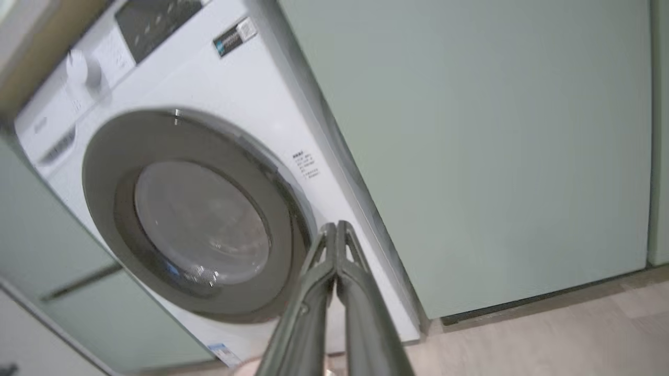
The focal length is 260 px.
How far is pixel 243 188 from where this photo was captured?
438mm

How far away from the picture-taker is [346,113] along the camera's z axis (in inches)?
15.12

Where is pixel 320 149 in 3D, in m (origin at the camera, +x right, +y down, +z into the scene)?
(-0.020, -0.065, 0.413)

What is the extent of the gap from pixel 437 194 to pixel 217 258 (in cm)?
50.1

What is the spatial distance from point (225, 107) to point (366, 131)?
22.5cm

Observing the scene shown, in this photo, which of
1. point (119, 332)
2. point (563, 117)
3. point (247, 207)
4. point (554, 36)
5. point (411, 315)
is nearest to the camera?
point (554, 36)

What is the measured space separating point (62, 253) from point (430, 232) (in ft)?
2.971

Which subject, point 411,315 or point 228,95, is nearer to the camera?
point 228,95

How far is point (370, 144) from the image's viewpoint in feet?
1.316

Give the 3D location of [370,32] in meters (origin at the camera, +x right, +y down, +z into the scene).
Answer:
(0.049, -0.209, 0.334)

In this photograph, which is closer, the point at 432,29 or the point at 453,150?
the point at 432,29

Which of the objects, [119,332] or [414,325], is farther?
[119,332]

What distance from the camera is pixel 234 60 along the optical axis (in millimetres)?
371

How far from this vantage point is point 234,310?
57.9 centimetres

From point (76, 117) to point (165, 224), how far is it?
0.264m

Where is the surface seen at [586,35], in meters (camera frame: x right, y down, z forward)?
(0.323, -0.198, 0.305)

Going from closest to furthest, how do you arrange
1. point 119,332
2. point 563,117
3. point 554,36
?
point 554,36 → point 563,117 → point 119,332

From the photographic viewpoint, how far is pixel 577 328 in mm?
488

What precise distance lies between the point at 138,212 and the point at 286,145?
15.44 inches

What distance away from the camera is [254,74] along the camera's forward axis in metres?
0.375

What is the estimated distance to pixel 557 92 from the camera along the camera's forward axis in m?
0.338

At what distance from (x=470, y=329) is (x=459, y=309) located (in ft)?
0.339

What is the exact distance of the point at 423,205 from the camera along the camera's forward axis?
0.437m
